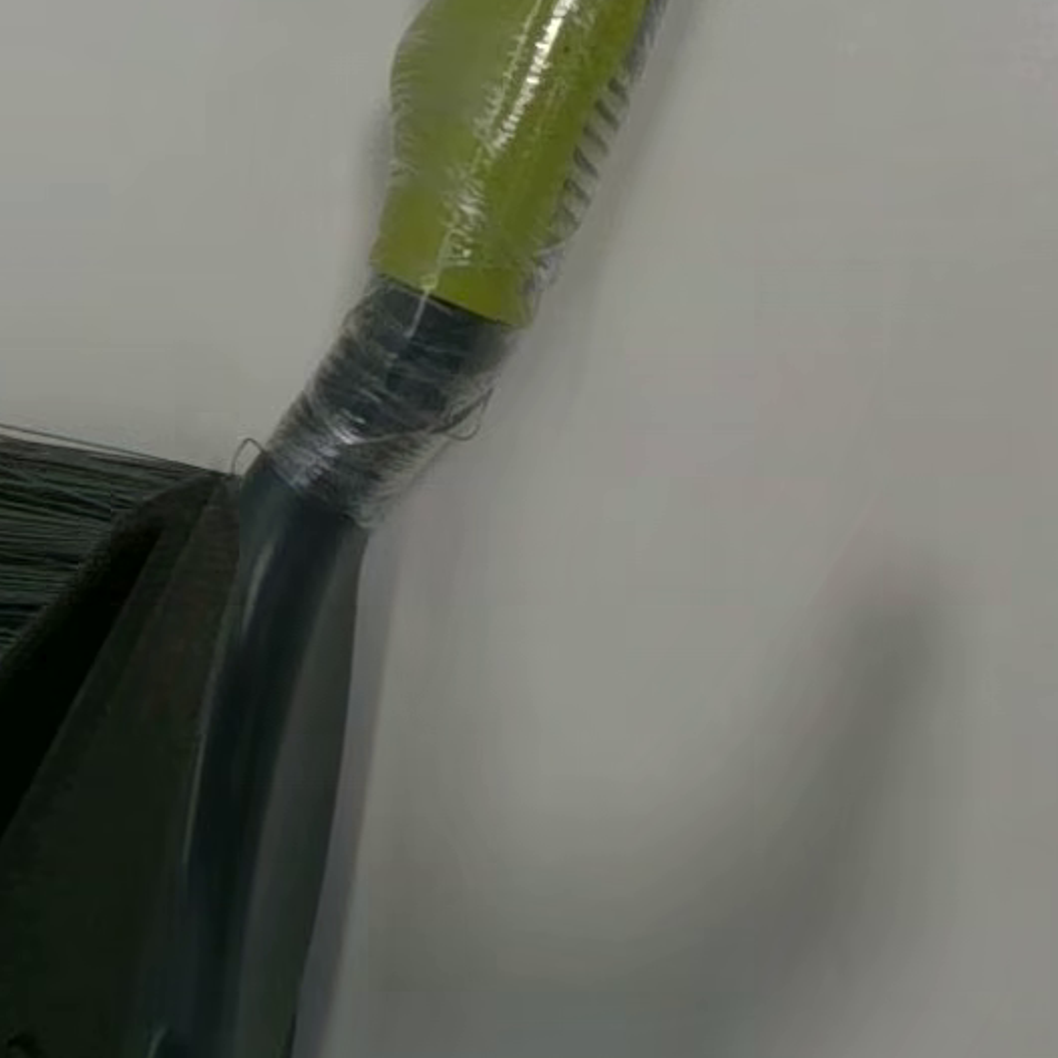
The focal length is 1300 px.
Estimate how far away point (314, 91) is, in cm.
18.8
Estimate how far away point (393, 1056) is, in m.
0.218
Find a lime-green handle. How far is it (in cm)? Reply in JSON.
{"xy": [513, 61], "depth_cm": 15.2}
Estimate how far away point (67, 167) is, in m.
0.195
